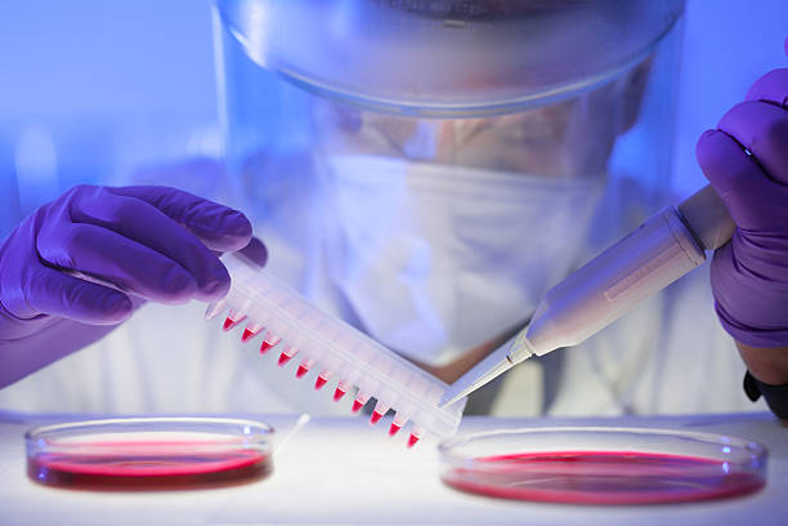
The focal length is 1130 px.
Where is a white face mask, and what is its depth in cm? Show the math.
Position in the image: (450, 248)
Opposite edges: (328, 255), (583, 237)
Size in pixels = sqrt((583 - 328)^2 + (255 - 237)^2) = 256 px
Actual size ≈ 13.5 cm
Depth = focal length * actual size / size in pixels = 1130 * 13.5 / 256 = 59.6 cm
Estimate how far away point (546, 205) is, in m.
0.590
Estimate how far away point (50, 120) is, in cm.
74.3
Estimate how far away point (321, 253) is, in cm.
62.3
